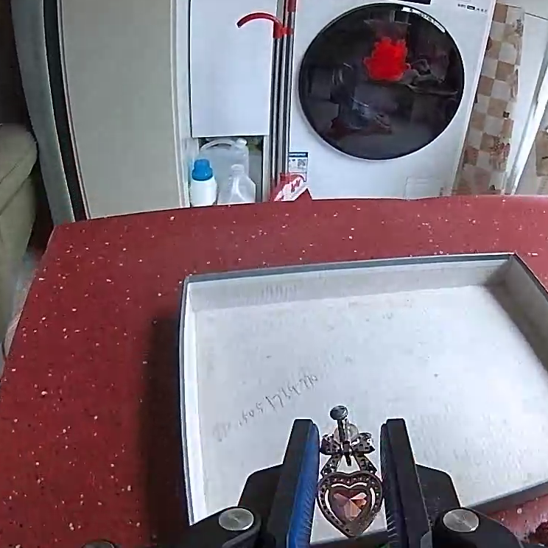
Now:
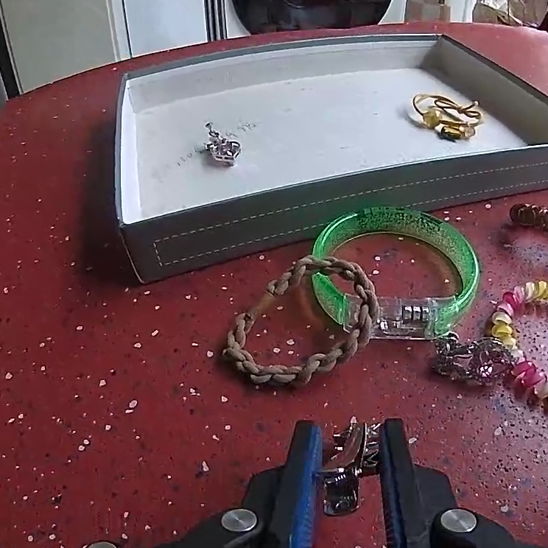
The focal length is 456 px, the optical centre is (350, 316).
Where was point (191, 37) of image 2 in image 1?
[253, 127]
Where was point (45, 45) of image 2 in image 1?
[105, 128]
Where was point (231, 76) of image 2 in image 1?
[295, 293]
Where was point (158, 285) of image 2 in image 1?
out of view
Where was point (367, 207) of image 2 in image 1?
hidden
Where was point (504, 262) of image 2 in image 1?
out of view
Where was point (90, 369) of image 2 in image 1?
out of view
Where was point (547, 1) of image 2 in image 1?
out of view
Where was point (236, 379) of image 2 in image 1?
out of view
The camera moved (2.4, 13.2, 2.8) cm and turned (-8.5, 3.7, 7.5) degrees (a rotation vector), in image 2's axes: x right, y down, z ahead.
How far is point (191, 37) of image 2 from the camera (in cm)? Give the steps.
Same point in image 1: (253, 127)
Lens distortion: too large to triangulate
Depth ≈ 110.7 cm
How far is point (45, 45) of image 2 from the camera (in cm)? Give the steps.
Same point in image 1: (105, 128)
Lens distortion: too large to triangulate
Depth ≈ 71.1 cm
